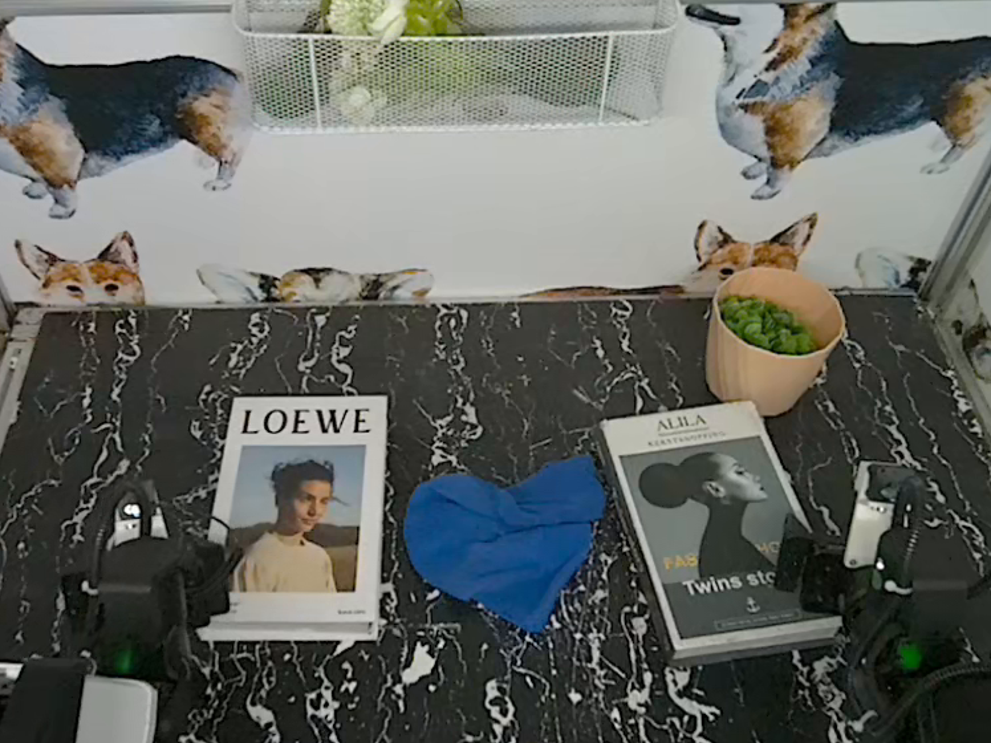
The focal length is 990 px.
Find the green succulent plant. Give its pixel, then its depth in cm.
(767, 324), 106.2 cm
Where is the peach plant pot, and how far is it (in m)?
(772, 333), 1.057 m
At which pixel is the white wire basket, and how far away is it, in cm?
(594, 39), 85.6 cm
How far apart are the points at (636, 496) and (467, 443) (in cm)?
20.0
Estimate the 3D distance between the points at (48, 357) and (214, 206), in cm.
27.8
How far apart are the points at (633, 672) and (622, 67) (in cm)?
57.8
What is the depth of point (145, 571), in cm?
74.2
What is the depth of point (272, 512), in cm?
100.1
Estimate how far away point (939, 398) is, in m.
1.148
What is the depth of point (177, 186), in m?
1.139
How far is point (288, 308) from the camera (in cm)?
125.4
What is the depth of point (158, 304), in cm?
125.3
